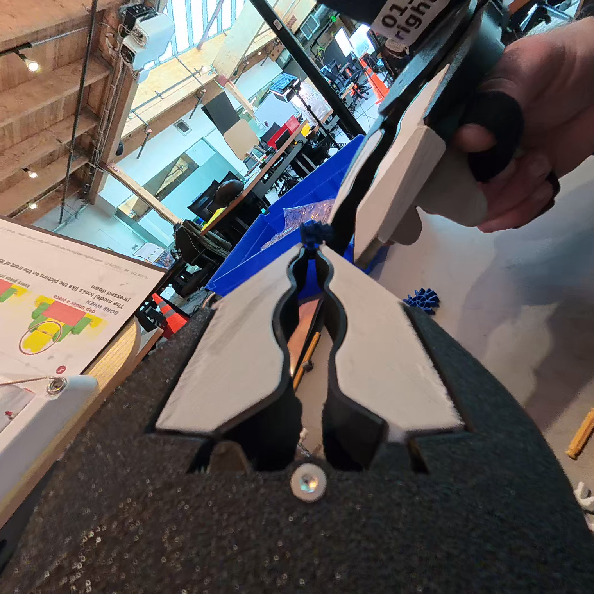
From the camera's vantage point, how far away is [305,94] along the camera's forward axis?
9.379 ft

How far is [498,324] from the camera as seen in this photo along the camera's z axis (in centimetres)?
20.9

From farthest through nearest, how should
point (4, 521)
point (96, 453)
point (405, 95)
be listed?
point (4, 521)
point (405, 95)
point (96, 453)

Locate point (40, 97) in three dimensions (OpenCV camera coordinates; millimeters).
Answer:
(-3247, -2563, 4099)

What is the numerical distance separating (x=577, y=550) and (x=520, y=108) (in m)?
0.16

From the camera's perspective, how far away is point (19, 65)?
3.77 metres

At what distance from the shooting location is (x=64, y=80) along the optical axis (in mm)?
4288

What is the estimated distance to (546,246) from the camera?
0.22m

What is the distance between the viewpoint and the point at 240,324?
9.1 cm

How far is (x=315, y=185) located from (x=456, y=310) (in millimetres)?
373

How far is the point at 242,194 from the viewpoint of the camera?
2.18 metres

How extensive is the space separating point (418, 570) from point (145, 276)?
0.30 m

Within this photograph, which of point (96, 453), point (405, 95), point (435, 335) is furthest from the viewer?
point (405, 95)

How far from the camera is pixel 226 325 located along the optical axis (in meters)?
0.09

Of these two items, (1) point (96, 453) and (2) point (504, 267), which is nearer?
(1) point (96, 453)

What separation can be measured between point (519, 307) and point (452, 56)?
0.521 feet

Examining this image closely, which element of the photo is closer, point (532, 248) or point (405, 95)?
point (405, 95)

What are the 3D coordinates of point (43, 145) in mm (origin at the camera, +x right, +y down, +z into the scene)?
(-3930, -2388, 5054)

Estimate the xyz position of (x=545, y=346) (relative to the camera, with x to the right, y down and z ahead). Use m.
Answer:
(0.147, 0.029, 0.178)

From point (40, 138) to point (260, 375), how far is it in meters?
6.85

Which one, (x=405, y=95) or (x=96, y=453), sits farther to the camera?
(x=405, y=95)

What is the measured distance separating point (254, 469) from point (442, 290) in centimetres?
20.3

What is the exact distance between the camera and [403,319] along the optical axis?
0.294ft
